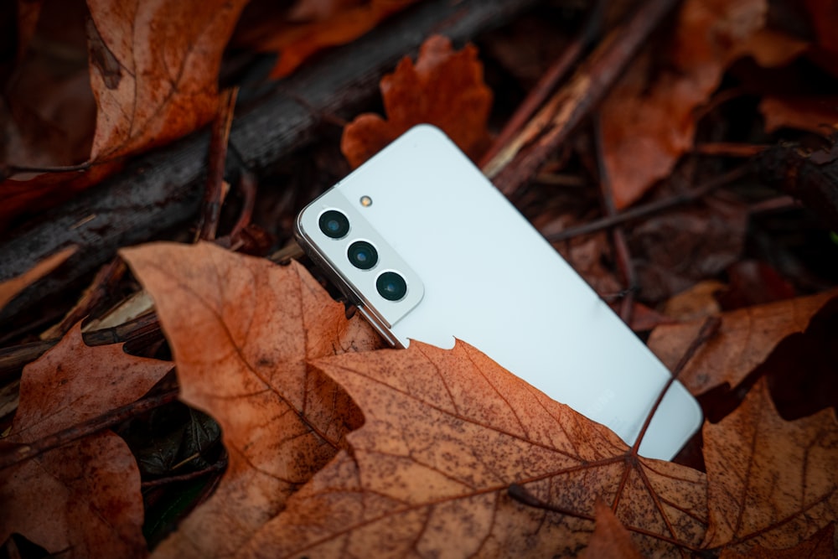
quick check: the bare stick located at [652, 206] or the white smartphone closer to cam?
the white smartphone

What is the direct line distance between the oak leaf located at [427, 102] and the bare stick located at [652, 206] in cm?
9.8 cm

Is the width of the oak leaf located at [427, 102] above 2.6 cm? Write 1 for yes and 0 for no.
1

Please report the distance between the lens and the orange leaf located at [734, 340]. In cm, please.
26.0 cm

To pick up the bare stick located at [652, 206], how wide is it across in cm?
0.4 cm

